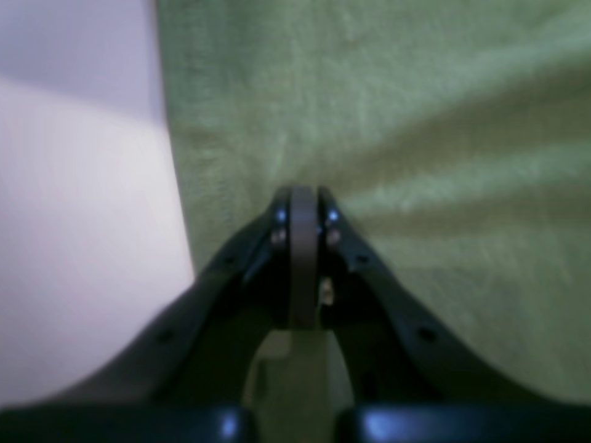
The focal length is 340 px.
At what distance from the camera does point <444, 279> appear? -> 12.2 centimetres.
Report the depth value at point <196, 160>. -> 12.6 centimetres.
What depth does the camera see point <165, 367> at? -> 5.6 centimetres.
